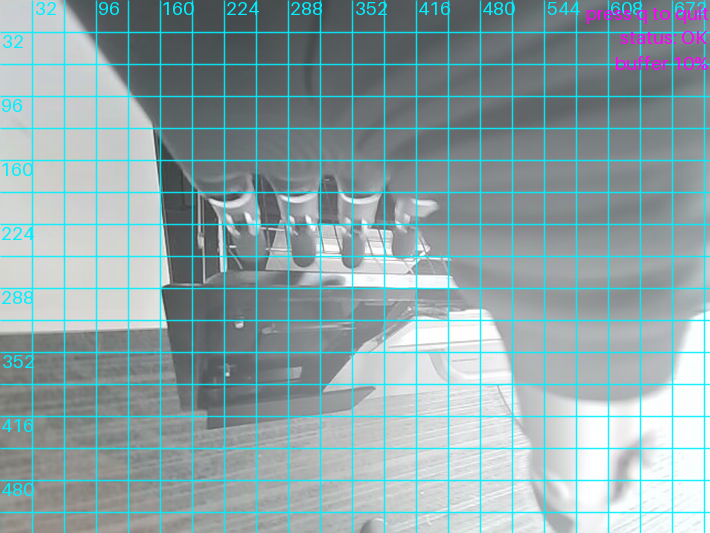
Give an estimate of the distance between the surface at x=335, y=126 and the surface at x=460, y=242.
Approx. 0.031 metres.
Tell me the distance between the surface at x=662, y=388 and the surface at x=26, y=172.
Approx. 0.548 metres.
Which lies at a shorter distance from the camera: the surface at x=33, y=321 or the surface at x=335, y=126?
The surface at x=335, y=126.
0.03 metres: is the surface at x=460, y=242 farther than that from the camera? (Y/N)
Y.
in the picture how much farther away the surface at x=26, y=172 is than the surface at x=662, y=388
Approx. 0.311 metres.
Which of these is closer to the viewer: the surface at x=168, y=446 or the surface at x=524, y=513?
The surface at x=168, y=446.
